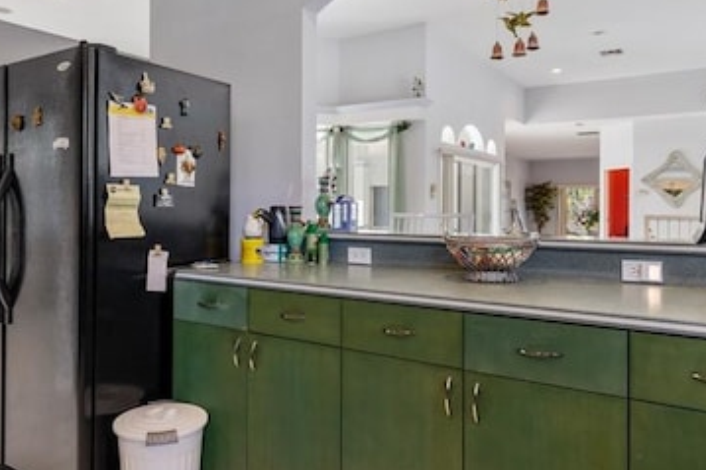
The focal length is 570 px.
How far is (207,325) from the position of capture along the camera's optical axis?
2234 millimetres

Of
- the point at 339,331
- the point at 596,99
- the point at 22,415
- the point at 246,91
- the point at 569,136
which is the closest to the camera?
the point at 339,331

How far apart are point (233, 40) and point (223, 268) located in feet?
4.22

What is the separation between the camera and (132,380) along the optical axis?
2226mm

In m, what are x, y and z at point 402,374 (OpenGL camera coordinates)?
(0.14, -0.43, -1.80)

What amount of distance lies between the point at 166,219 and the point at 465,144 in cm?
503

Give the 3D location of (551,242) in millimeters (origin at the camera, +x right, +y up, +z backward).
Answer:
(756, -25, -2278)

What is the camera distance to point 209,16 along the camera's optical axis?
300 centimetres

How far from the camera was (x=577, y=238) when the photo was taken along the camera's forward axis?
2.28m

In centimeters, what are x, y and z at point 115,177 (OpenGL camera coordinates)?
(-92, 22, -210)

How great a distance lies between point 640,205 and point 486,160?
8.42 feet

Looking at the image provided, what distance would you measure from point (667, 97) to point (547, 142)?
11.6 feet

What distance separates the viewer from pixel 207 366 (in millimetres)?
2235

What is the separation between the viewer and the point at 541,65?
752 centimetres

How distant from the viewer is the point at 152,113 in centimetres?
224

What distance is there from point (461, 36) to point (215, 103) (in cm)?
432

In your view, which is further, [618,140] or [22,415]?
[618,140]

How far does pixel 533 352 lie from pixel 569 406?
15 cm

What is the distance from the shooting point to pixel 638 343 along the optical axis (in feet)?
4.82

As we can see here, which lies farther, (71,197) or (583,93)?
(583,93)

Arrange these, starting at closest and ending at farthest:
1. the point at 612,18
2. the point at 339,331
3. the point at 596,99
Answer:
the point at 339,331
the point at 612,18
the point at 596,99

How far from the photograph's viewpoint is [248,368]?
83.6 inches

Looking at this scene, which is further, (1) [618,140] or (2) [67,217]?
(1) [618,140]
